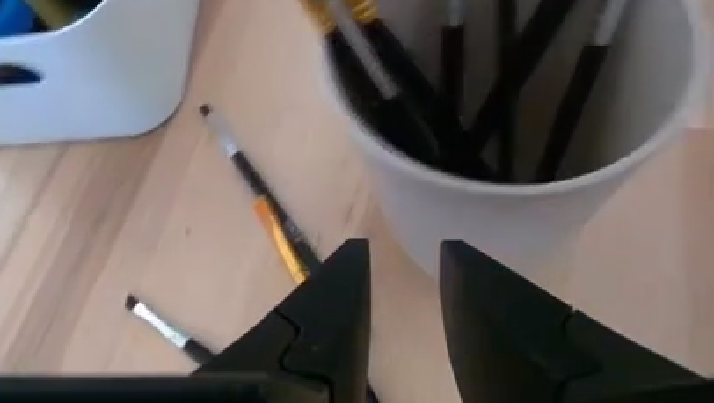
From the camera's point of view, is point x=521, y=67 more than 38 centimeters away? no
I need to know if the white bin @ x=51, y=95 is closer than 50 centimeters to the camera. yes
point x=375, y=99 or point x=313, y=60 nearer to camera point x=375, y=99
